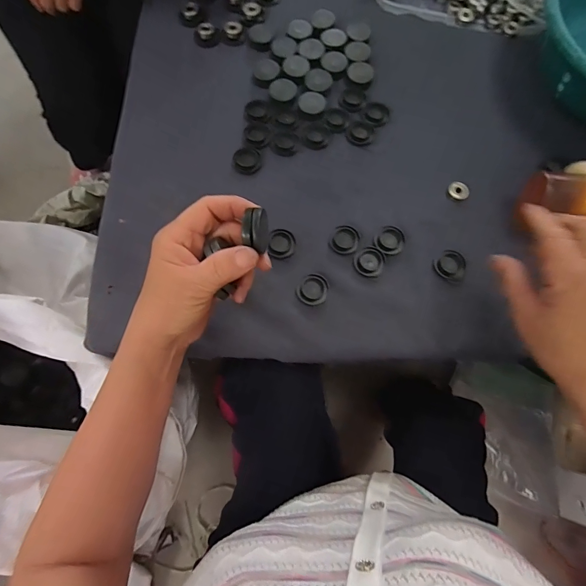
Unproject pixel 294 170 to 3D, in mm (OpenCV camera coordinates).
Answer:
(2, -142, 434)

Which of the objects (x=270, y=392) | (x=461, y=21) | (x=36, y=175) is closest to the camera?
(x=270, y=392)

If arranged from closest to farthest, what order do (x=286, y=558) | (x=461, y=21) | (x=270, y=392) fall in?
(x=286, y=558)
(x=270, y=392)
(x=461, y=21)

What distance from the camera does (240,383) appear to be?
424mm

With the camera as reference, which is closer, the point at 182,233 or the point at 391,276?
the point at 182,233

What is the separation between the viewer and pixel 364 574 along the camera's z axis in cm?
23.0

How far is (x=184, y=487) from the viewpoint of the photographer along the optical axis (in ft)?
2.548

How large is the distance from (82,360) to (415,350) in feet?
1.157

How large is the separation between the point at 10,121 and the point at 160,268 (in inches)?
44.99

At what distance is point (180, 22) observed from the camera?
0.515m

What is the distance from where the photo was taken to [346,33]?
1.598ft

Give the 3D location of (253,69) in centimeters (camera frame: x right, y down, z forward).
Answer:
(-5.0, -28.7, 48.2)

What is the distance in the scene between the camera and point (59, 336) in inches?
15.58

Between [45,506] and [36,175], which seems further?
[36,175]

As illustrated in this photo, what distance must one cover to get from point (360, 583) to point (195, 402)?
1.095 ft

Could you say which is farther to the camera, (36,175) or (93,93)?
(36,175)

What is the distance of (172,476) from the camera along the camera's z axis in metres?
0.401

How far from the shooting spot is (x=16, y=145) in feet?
3.545

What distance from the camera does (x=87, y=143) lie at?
0.740m

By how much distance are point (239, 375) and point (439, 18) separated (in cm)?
55.1

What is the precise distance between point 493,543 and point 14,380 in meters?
0.575

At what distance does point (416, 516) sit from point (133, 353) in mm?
271

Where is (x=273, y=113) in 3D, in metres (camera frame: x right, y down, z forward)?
(-0.023, -0.219, 0.456)
